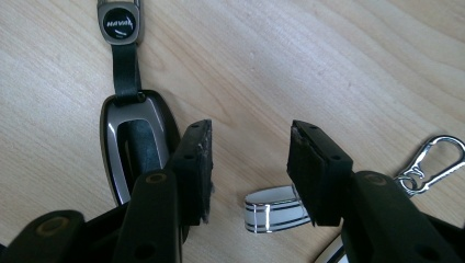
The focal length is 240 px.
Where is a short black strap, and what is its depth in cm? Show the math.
Location: (126, 75)
Edges: (123, 45), (129, 102)
Apparent size = √((129 − 123)² + (102 − 45)²) = 57 px
Physical size ≈ 2.9 cm
Depth = focal length × physical size / apparent size = 240 × 2.9 / 57 = 12.2 cm
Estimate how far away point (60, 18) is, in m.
0.122
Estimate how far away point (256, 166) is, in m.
0.145
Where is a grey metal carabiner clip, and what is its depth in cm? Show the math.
Location: (414, 171)
Edges: (421, 149), (441, 179)
Apparent size = √((441 − 421)² + (179 − 149)²) = 36 px
Physical size ≈ 2.3 cm
Depth = focal length × physical size / apparent size = 240 × 2.3 / 36 = 15.3 cm
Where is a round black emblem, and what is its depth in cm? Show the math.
Location: (118, 19)
Edges: (103, 23), (135, 23)
Apparent size = 135 − 103 = 32 px
Physical size ≈ 1.5 cm
Depth = focal length × physical size / apparent size = 240 × 1.5 / 32 = 11.2 cm
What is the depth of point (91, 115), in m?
0.131
